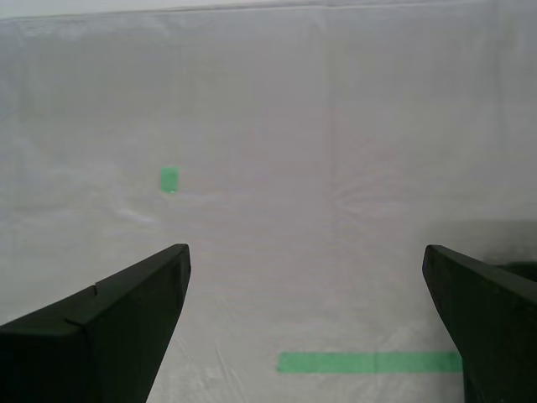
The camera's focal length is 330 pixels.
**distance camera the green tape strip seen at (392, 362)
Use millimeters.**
Judging by eye, the green tape strip seen at (392, 362) is 317 mm from the camera.

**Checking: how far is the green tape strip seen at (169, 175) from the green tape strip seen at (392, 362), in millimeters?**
The direct distance between the green tape strip seen at (169, 175) and the green tape strip seen at (392, 362) works out to 292 mm.

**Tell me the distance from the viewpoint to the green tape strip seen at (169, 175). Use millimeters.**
The camera is separated from the green tape strip seen at (169, 175) by 349 mm.

